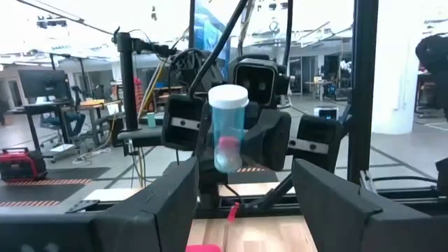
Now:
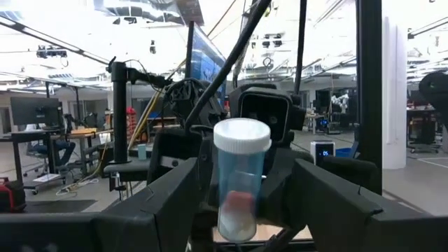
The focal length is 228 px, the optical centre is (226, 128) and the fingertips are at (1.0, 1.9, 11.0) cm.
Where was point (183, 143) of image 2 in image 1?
[188, 107]
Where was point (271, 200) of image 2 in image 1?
[252, 145]
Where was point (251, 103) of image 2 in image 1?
[244, 73]
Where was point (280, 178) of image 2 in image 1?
[261, 130]
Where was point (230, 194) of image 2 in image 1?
[221, 139]
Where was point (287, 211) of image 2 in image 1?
[267, 156]
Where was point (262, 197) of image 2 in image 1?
[244, 141]
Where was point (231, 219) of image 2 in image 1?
[223, 156]
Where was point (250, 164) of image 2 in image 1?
[235, 117]
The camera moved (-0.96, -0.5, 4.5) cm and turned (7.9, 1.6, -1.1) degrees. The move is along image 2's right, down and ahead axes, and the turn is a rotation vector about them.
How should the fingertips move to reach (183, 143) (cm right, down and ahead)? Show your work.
In image 1: (188, 107)
Lens distortion: small
Corrected for the turn = (188, 107) rotated by (-7.9, -1.6, 1.1) degrees = (182, 138)
Parallax in y = 138 − 143 = -5 px, too small to triangulate
Depth ≈ 20.7 cm
Right of the camera = (x − centre x) × depth / focal length = (183 − 226) × 20.7 / 228 = -3.9 cm
Down from the camera = (y − centre y) × depth / focal length = (143 − 128) × 20.7 / 228 = 1.4 cm
From the fingertips = (right, down, depth) − fingertips = (-3.9, 1.4, 20.7) − (1.0, 1.9, 11.0) = (-4.9, -0.5, 9.7) cm
Would closing now pinch that exact spot? no
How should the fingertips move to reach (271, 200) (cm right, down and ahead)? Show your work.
In image 1: (252, 145)
Lens distortion: small
Corrected for the turn = (252, 145) rotated by (-7.9, -1.6, 1.1) degrees = (245, 178)
Parallax in x = 245 − 271 = -26 px
Pixels from centre = 245 − 226 = 19 px
Depth = (focal length × move right − pixels from centre × move ahead) / parallax = (228 × (-0.96) − 19 × 4.5) / (-26) = (-218.88 − 85.5) / (-26) = -304.38 / (-26) = 11.7 cm
Right of the camera = (x − centre x) × depth / focal length = (271 − 226) × 11.7 / 228 = 2.3 cm
Down from the camera = (y − centre y) × depth / focal length = (200 − 128) × 11.7 / 228 = 3.7 cm
From the fingertips = (right, down, depth) − fingertips = (2.3, 3.7, 11.7) − (1.0, 1.9, 11.0) = (1.3, 1.8, 0.7) cm
Would closing now pinch that exact spot? no
